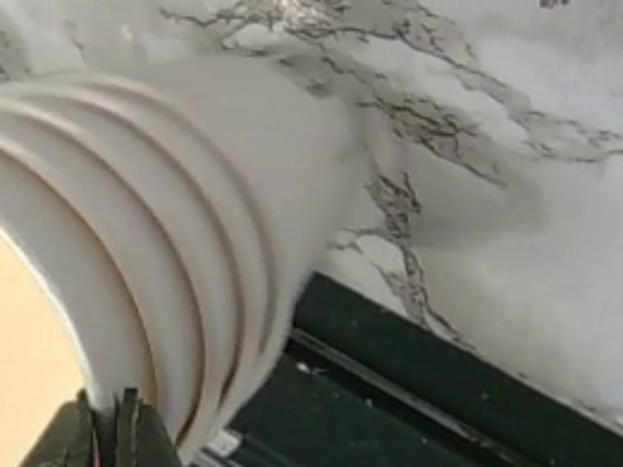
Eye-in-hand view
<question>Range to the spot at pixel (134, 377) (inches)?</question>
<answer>Roughly 5.5 in.</answer>
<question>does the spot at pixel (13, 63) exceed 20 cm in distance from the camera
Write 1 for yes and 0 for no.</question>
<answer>1</answer>
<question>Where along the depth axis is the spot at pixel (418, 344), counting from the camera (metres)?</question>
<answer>Roughly 0.318 m.</answer>
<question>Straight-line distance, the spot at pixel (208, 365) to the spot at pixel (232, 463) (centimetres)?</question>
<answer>Roughly 21.7 cm.</answer>
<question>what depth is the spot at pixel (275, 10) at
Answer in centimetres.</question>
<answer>Roughly 30.1 cm.</answer>
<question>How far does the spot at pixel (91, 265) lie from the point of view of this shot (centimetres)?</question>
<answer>Roughly 13.9 cm.</answer>
